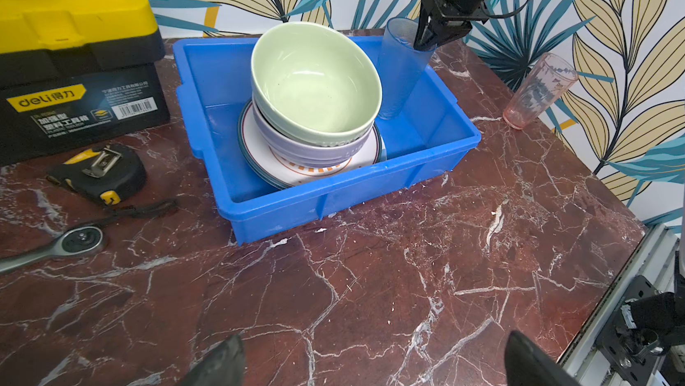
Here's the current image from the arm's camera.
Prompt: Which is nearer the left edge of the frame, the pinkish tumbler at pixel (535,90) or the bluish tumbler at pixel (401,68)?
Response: The bluish tumbler

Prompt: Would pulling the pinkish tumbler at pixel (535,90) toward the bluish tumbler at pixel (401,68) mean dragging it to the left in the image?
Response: Yes

